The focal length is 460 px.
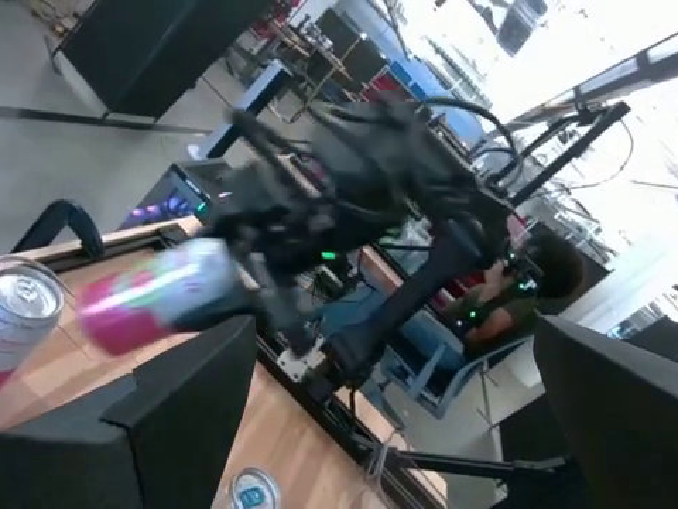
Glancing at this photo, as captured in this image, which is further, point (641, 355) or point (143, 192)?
point (143, 192)

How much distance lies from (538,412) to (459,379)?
164.1 cm

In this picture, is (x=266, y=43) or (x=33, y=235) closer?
(x=33, y=235)

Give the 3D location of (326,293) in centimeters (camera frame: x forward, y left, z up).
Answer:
(266.7, 6.5, -22.5)

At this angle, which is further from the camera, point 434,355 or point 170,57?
point 170,57

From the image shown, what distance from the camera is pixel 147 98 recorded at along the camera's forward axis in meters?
2.992

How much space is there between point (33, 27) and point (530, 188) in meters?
3.049

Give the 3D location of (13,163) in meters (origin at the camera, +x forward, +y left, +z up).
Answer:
(1.983, 1.371, 0.384)

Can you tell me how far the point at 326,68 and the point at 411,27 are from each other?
38.74 inches

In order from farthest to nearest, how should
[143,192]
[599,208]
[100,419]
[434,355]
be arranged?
1. [599,208]
2. [143,192]
3. [434,355]
4. [100,419]

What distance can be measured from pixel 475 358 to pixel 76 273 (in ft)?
5.835

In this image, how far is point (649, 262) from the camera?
436.5cm

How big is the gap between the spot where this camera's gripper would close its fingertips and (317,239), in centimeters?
25.9

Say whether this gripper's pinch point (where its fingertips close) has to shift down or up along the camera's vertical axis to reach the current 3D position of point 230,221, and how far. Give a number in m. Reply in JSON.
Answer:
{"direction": "up", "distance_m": 0.046}

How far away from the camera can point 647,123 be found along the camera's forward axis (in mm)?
4113

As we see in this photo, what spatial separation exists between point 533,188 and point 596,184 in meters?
3.521

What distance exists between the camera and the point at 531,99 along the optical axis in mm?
4560

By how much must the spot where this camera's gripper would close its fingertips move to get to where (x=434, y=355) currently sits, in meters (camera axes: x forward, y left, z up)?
(1.946, -0.420, -0.438)

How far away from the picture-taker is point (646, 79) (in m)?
2.406

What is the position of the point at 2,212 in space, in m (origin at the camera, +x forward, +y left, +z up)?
(1.751, 1.252, 0.155)

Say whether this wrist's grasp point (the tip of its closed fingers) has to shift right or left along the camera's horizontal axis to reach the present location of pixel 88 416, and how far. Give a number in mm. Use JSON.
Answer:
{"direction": "left", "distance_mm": 48}

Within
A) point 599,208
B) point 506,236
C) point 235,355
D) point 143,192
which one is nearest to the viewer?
point 235,355

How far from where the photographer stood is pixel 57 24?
298.8 cm

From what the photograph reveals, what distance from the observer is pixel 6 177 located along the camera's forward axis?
189.7cm

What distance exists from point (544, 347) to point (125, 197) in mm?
2624

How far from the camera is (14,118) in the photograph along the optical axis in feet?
7.220

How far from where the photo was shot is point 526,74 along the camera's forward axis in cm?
451.1
